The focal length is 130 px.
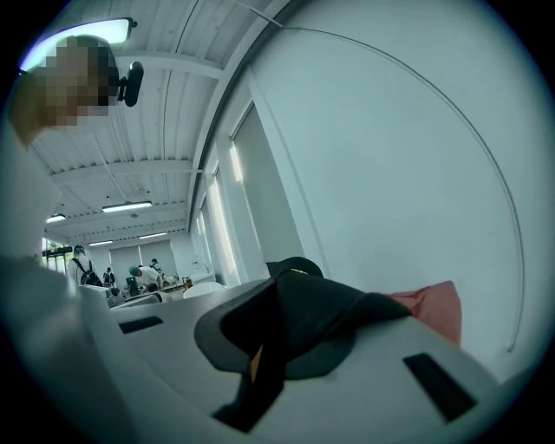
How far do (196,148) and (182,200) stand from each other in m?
2.725

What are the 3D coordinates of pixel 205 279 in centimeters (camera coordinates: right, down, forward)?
(-175.8, 149.1, 271.7)

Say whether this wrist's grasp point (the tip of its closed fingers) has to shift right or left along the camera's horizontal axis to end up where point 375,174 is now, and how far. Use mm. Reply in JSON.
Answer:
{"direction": "right", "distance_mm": 344}

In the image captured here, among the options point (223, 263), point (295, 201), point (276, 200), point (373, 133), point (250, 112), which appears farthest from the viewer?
point (223, 263)

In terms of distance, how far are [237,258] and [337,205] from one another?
1844 mm

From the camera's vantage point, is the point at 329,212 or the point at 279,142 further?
the point at 279,142

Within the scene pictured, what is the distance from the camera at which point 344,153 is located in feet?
1.480

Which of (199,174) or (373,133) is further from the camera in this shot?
(199,174)

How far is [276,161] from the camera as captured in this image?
28.38 inches

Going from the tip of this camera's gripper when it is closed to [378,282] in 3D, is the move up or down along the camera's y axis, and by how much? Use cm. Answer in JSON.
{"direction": "down", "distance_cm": 19.7}

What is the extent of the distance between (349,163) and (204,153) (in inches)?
98.80

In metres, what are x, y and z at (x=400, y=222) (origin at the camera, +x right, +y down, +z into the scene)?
(0.400, 0.017, 0.339)

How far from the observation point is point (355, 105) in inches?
14.48

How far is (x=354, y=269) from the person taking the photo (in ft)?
1.566

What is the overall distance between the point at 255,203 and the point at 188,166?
192.0cm

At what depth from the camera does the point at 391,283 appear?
363 millimetres

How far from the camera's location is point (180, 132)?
150.3 cm

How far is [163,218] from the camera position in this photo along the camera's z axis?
3688 millimetres

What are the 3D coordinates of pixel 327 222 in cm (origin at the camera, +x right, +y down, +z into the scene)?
(21.4, 2.2, 55.5)

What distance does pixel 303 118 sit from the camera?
55.4 cm

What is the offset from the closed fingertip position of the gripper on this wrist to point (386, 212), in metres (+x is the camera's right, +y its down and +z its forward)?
(0.374, -0.068, 0.266)

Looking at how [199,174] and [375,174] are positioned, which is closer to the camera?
[375,174]

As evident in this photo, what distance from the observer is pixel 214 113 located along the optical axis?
49.23 inches

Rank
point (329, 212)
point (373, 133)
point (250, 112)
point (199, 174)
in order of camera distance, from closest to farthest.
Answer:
1. point (373, 133)
2. point (329, 212)
3. point (250, 112)
4. point (199, 174)

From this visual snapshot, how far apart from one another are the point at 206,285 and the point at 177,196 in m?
2.741

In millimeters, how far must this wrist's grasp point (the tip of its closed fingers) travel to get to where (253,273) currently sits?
1284

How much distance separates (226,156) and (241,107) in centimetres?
61.7
